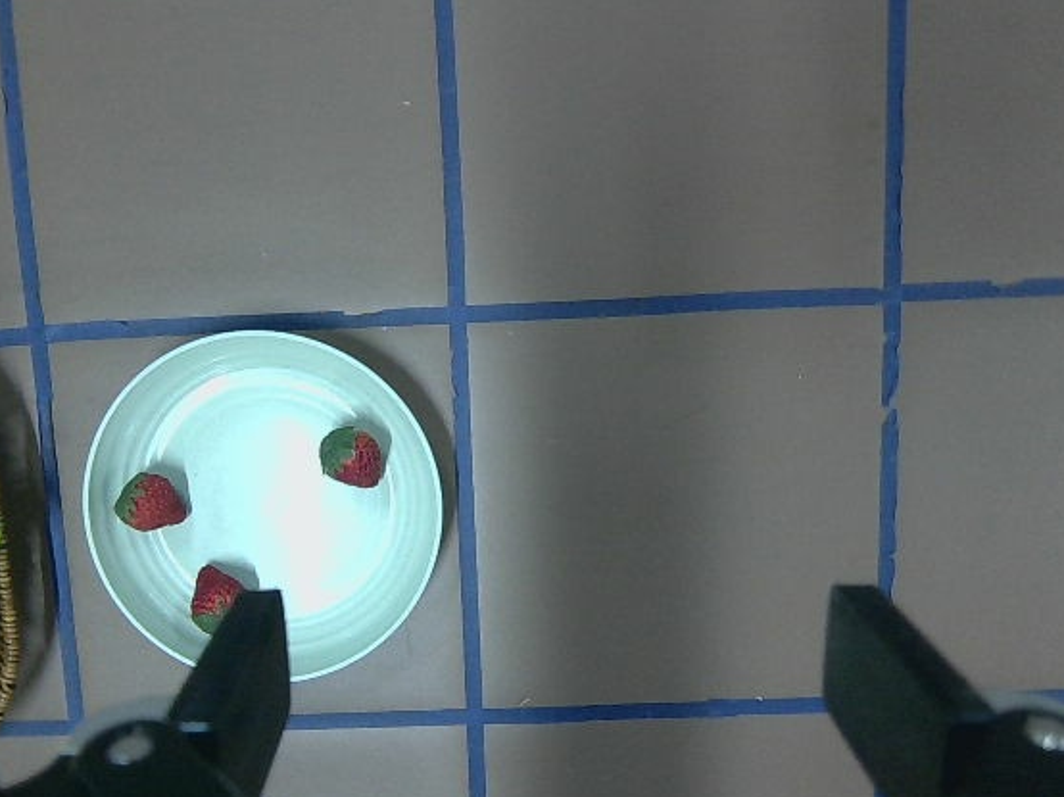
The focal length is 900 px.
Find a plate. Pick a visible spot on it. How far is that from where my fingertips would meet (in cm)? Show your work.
Where the fingertips would meet: pixel (554, 607), depth ≈ 15.9 cm
Plate: pixel (229, 417), depth ≈ 50.7 cm
Forward = object depth - fingertip depth = 50.7 - 15.9 = 34.8 cm
Right of the fingertips ≈ -15.8 cm
Down from the fingertips ≈ -2.3 cm
Total distance = √(forward² + right² + down²) = √(34.8² + (-15.8)² + (-2.3)²) = 38.3 cm
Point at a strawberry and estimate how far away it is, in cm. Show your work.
Pixel: (148, 504)
Edge pixels: (127, 483), (169, 525)
Size in the image = √((169 - 127)² + (525 - 483)²) = 59 px
Actual size ≈ 3.3 cm
Depth = focal length × actual size / size in the image = 900 × 3.3 / 59 = 50.3 cm
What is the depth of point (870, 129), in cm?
48.2
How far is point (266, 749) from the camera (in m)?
0.131
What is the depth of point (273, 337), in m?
0.485
